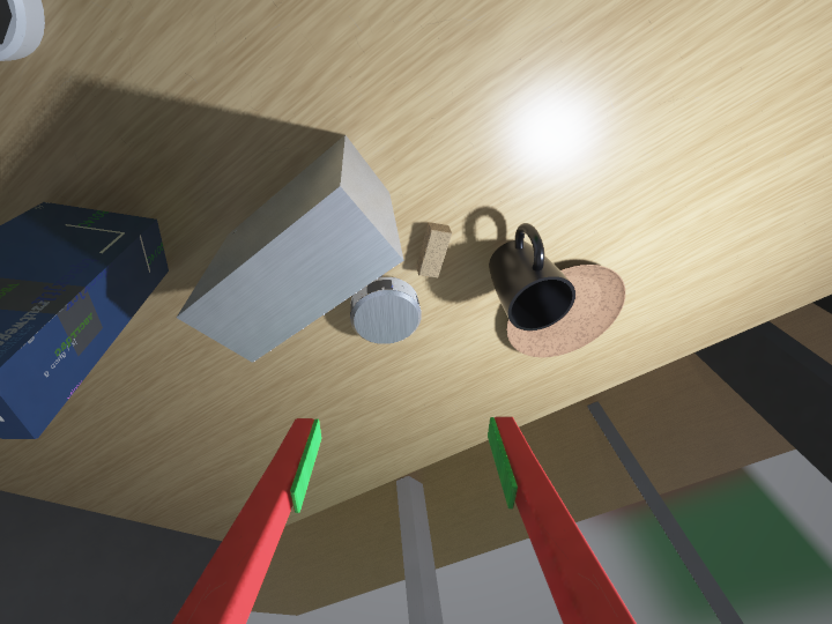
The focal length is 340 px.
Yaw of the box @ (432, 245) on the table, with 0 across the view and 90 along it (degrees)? 77
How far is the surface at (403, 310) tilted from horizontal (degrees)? 0
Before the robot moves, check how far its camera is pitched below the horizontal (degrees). 49
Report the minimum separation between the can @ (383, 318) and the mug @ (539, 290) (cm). 9
